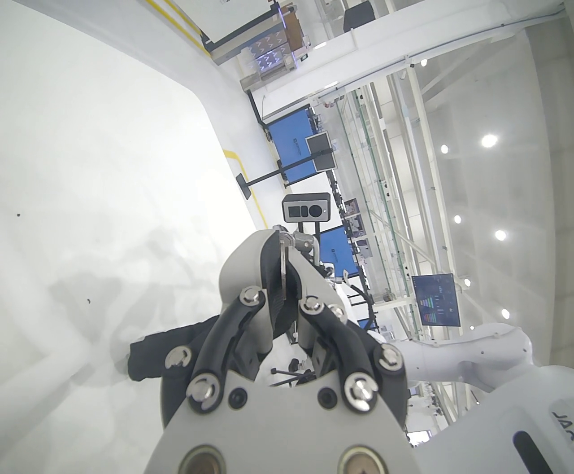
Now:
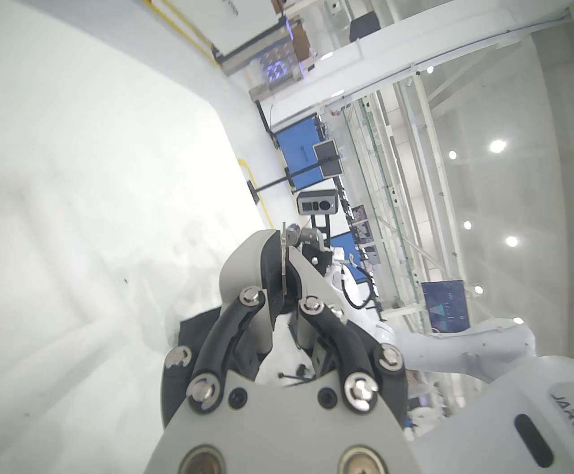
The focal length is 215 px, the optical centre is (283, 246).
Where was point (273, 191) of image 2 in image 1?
[265, 185]
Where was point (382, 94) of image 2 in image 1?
[375, 87]
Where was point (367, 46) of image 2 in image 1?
[361, 37]
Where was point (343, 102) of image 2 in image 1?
[337, 93]
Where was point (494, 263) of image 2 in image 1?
[484, 256]
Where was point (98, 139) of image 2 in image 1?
[59, 136]
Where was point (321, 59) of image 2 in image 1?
[314, 48]
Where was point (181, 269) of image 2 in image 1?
[160, 279]
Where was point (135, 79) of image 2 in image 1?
[106, 67]
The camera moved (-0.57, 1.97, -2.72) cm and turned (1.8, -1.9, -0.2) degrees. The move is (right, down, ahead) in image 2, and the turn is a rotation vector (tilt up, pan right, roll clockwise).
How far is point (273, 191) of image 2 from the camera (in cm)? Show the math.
Match in image 1: (265, 185)
Lens distortion: small
Corrected for the turn = (265, 185) rotated by (-1.8, 1.9, 0.2) degrees = (272, 192)
Disparity in x = 272 - 273 = -1 px, too small to triangulate
Depth by eye ≈ 379.0 cm
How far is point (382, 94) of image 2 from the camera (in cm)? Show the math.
Match in image 1: (375, 87)
Lens distortion: too large to triangulate
Depth by eye ≈ 470.4 cm
